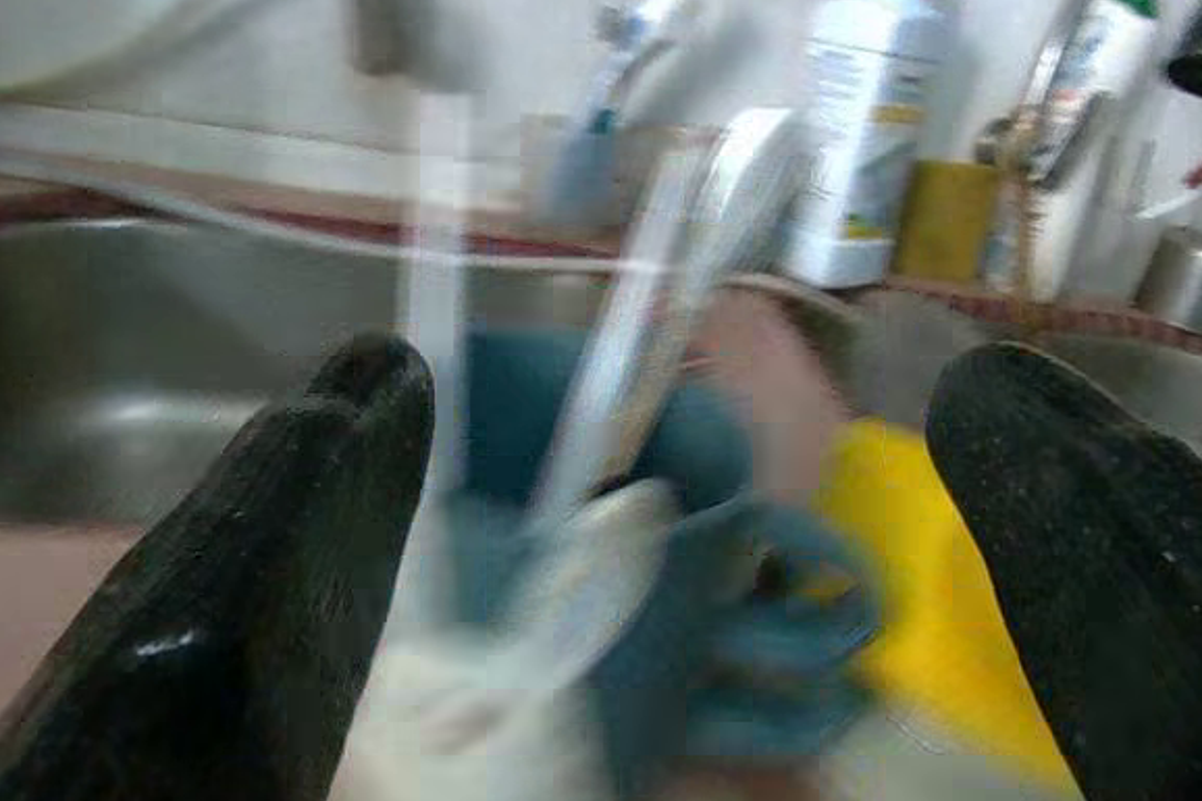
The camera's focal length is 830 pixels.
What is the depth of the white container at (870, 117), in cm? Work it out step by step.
True size ≈ 8.0 cm
Opposite edges: (808, 101), (921, 131)
Apparent size = √((921 − 808)² + (131 − 101)²) = 117 px
Depth = focal length × true size / apparent size = 830 × 8.0 / 117 = 56.8 cm
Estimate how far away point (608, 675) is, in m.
0.15
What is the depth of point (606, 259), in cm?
57.0
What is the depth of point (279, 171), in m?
0.61
